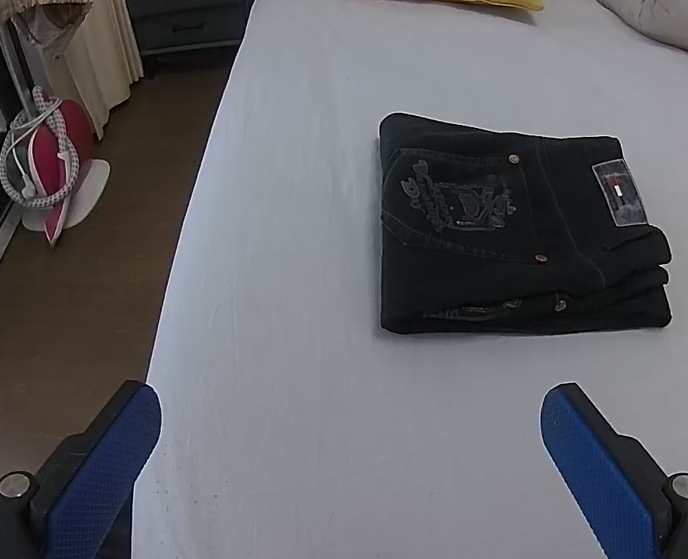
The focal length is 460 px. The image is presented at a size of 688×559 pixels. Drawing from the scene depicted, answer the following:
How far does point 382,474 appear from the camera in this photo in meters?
0.266

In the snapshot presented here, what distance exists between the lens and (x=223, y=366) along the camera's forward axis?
1.030 feet

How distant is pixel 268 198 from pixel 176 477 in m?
0.262

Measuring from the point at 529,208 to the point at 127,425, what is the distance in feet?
1.202

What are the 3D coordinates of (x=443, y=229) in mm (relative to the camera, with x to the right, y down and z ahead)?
(78, -39, 358)

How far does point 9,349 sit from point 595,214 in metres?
1.174

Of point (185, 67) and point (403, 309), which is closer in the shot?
point (403, 309)

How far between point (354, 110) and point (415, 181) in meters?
0.195

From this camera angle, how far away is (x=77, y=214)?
3.723 feet

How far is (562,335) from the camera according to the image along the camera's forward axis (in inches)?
12.91

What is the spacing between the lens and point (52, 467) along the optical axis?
71mm

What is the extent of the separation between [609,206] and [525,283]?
5.55 inches

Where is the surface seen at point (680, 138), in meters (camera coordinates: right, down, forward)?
(0.492, -0.201, 0.529)

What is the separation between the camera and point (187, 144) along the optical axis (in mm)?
1352

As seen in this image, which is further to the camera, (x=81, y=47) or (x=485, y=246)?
(x=81, y=47)

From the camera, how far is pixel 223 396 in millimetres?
299

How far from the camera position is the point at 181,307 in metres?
0.347

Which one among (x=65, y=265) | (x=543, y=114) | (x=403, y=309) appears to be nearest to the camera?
(x=403, y=309)

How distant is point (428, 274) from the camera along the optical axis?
0.327 m

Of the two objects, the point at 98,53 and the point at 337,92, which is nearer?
the point at 337,92

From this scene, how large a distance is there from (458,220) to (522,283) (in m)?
0.079

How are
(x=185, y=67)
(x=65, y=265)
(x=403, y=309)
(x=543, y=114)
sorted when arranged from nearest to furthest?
(x=403, y=309), (x=543, y=114), (x=65, y=265), (x=185, y=67)

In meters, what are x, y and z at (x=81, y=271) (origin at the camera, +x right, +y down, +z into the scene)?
(-0.656, -0.013, 1.037)
